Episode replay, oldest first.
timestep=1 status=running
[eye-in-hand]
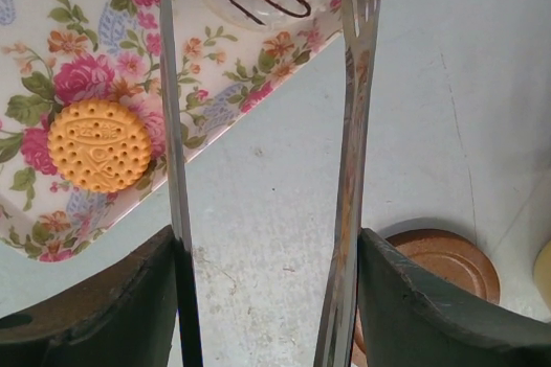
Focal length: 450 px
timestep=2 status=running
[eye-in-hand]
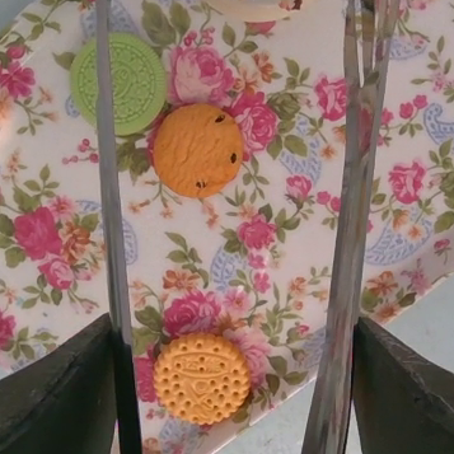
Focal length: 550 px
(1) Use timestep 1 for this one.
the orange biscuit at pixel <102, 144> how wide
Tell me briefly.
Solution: I'd estimate 0.048 m.
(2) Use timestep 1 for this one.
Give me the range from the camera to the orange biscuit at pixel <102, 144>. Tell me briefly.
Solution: I'd estimate 0.219 m.
